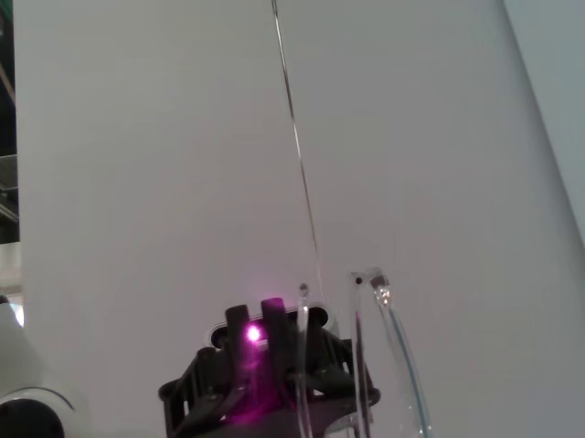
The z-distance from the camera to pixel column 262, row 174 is 764 millimeters.
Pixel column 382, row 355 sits 721 millimeters from the camera.
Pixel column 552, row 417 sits 713 millimeters from the camera.
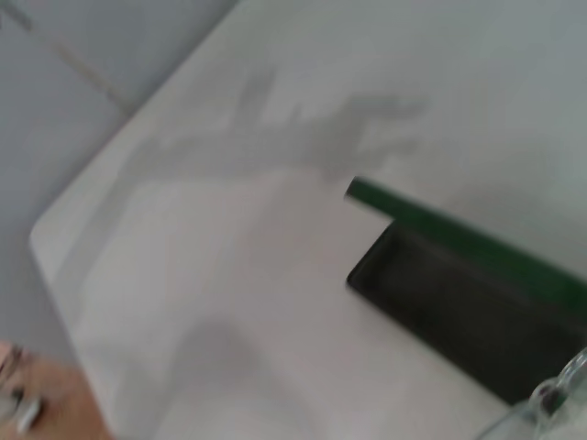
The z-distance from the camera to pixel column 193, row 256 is 558 millimeters.
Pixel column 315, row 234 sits 488 millimeters from the camera.
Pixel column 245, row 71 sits 716 millimeters from the camera.
